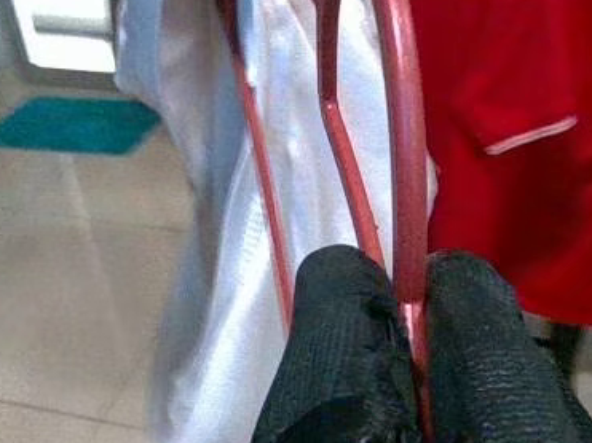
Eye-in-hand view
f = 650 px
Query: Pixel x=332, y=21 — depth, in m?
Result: 0.130 meters
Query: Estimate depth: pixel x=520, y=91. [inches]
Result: 27.4 inches
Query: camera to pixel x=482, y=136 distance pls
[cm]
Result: 73.9 centimeters
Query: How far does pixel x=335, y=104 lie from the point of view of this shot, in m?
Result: 0.147 meters
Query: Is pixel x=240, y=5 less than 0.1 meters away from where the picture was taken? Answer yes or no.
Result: no
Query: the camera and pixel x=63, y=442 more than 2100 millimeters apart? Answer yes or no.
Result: no
